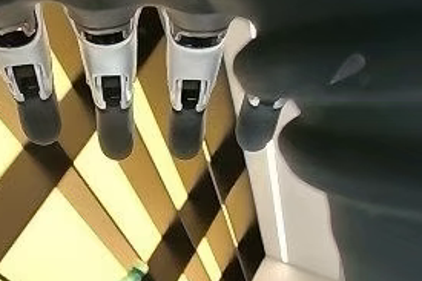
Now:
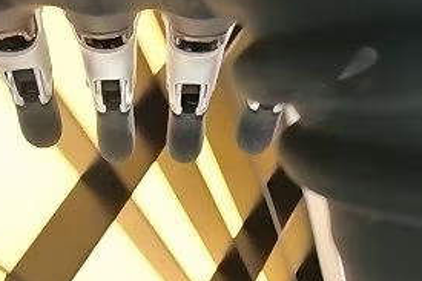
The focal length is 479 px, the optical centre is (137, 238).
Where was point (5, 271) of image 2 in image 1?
out of view
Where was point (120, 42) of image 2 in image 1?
on the gripper
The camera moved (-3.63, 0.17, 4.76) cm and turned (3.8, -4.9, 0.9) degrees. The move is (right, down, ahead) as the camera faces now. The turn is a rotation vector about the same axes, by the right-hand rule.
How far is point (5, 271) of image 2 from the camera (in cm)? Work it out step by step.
In image 1: out of view, so can't triangulate
Estimated depth ≈ 88.6 cm
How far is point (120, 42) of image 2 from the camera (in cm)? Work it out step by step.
In image 1: it moves with the camera, so can't triangulate
Estimated depth ≈ 14.6 cm
